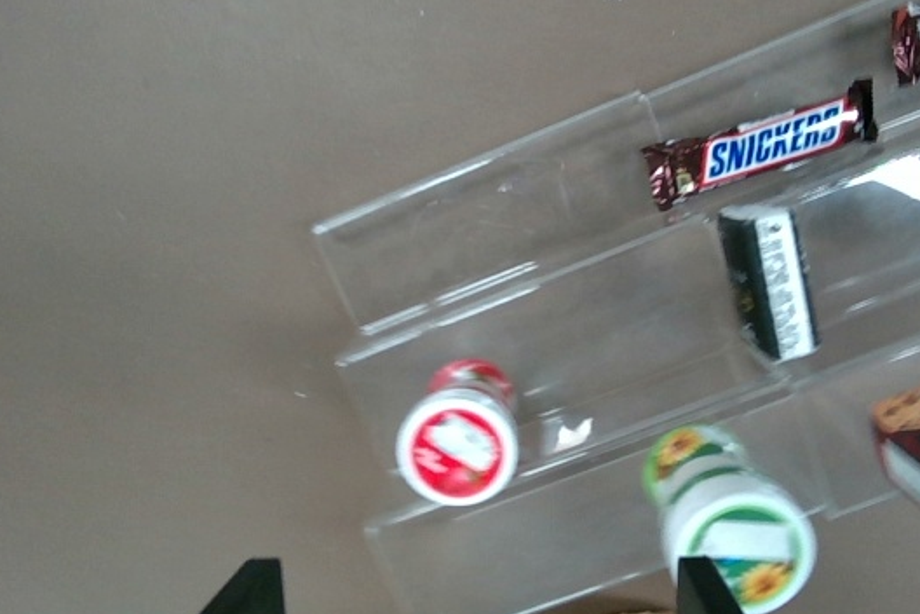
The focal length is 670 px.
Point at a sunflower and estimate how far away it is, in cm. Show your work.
Location: (767, 579)
Edges: (741, 583), (788, 583)
Size in the image = 788 - 741 = 47 px
Actual size ≈ 1.9 cm
Depth = focal length · actual size / size in the image = 670 · 1.9 / 47 = 27.1 cm
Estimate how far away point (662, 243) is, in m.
0.46
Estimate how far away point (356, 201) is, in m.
0.46
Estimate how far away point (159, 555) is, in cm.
51.7
